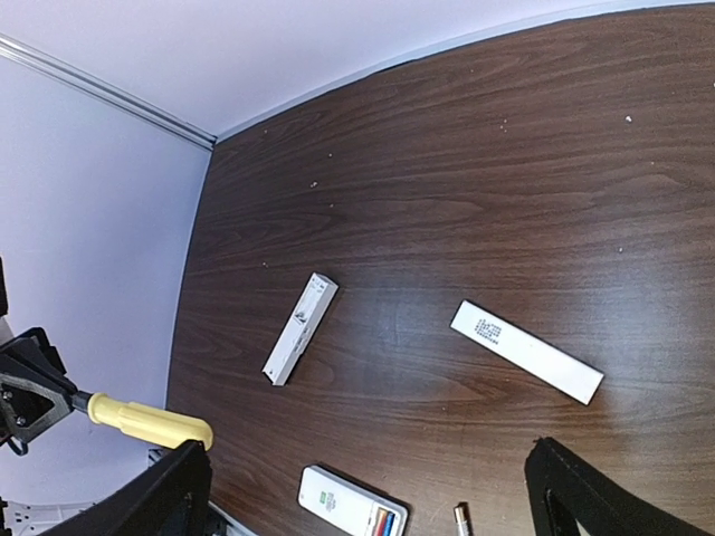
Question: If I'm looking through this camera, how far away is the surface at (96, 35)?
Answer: In this image, the depth of the surface at (96, 35) is roughly 18.5 in.

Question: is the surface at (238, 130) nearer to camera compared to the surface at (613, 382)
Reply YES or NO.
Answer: NO

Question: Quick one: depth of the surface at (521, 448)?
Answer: In camera coordinates, the surface at (521, 448) has a depth of 11.4 in.

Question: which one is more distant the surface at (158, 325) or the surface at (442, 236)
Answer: Out of the surface at (158, 325) and the surface at (442, 236), the one further from the camera is the surface at (158, 325).

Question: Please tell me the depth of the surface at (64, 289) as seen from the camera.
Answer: From the viewpoint of this photo, the surface at (64, 289) is 22.0 in away.

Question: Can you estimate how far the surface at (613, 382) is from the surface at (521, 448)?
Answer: The straight-line distance between the surface at (521, 448) and the surface at (613, 382) is 3.9 in.

